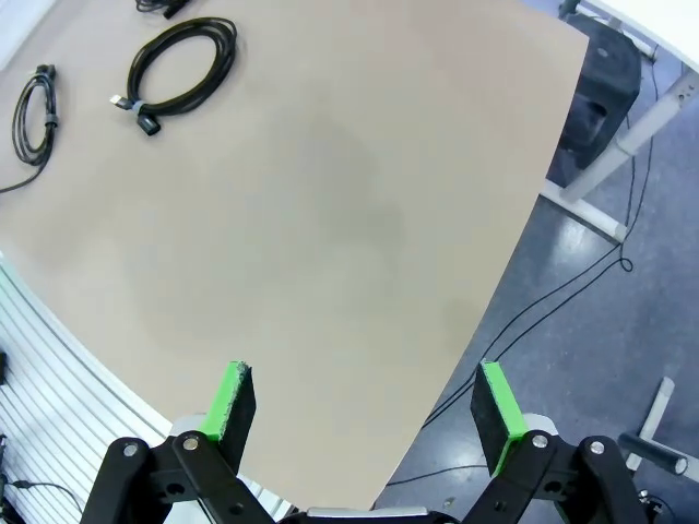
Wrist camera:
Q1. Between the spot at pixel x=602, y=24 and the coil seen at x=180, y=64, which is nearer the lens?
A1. the coil seen at x=180, y=64

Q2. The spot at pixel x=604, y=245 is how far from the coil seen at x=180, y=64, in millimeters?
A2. 1314 mm

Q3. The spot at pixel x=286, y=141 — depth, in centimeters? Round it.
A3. 37 cm

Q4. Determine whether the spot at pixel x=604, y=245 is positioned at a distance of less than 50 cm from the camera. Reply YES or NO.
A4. NO

